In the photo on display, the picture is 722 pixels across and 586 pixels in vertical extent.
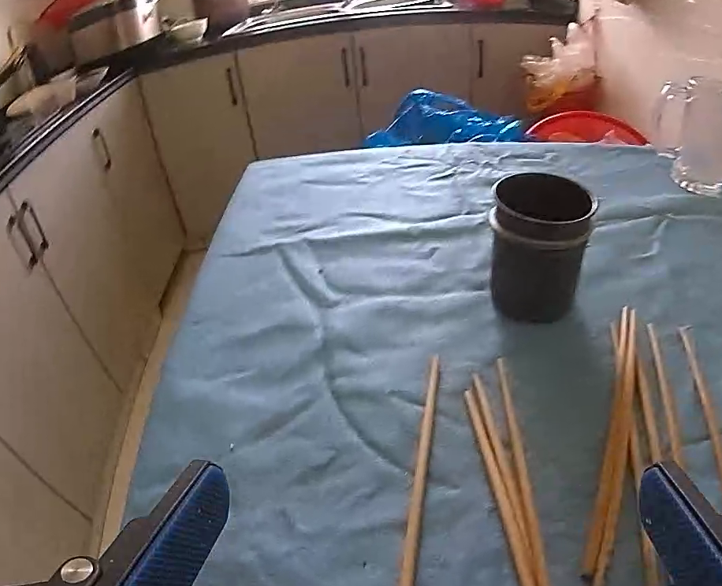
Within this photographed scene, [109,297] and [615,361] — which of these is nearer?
[615,361]

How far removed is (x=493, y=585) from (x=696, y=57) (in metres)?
1.009

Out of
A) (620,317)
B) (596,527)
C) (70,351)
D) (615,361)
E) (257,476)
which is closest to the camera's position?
(596,527)

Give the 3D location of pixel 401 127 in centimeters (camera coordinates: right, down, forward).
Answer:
(8.3, -37.1, 104.4)

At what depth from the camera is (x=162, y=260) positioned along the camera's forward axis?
1.641 m

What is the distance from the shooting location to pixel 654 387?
1.040 ft

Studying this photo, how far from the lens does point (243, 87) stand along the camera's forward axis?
145.9cm

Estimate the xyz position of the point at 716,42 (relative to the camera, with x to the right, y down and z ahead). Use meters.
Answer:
(0.644, -0.499, 0.645)

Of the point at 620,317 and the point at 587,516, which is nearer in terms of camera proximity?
the point at 587,516

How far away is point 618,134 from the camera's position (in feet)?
3.120

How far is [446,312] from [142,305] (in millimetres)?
1310

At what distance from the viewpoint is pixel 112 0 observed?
3.948 ft

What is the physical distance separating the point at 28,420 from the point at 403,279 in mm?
900

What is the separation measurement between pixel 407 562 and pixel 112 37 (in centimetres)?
166.4

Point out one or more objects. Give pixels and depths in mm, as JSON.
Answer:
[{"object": "dark cylindrical holder", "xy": [544, 249], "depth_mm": 335}, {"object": "chopsticks", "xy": [522, 509], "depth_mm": 263}, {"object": "blue cloth", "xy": [314, 304], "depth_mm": 433}]

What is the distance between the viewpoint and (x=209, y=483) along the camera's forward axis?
105mm

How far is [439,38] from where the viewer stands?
135.4 cm

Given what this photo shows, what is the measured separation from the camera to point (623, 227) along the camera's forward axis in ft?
1.566
